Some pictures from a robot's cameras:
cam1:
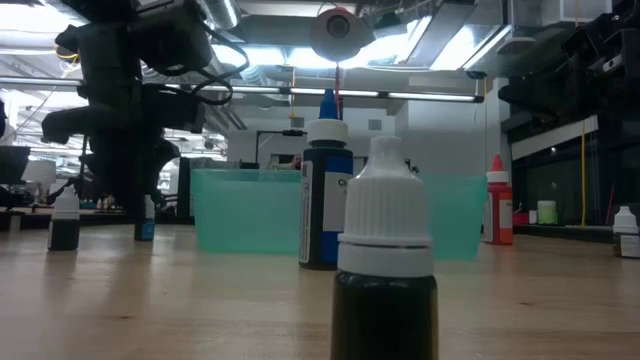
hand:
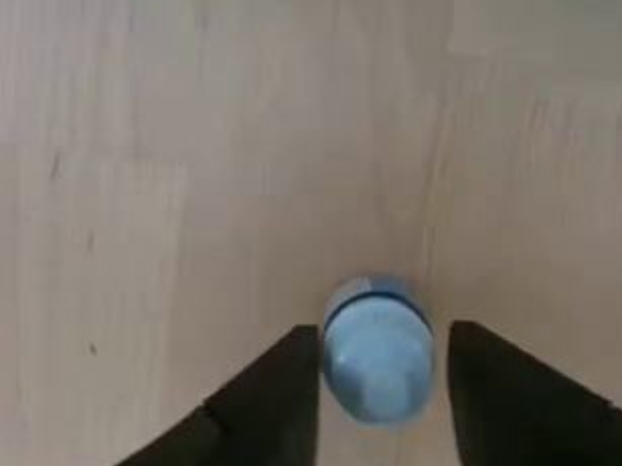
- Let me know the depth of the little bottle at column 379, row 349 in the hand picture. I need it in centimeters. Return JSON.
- {"answer_cm": 9.7}
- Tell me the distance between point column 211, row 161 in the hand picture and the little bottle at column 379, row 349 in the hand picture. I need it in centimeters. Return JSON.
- {"answer_cm": 5.3}
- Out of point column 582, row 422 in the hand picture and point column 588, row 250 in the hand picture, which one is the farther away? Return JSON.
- {"answer": "point column 588, row 250 in the hand picture"}
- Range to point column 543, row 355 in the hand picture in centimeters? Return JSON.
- {"answer_cm": 12.7}
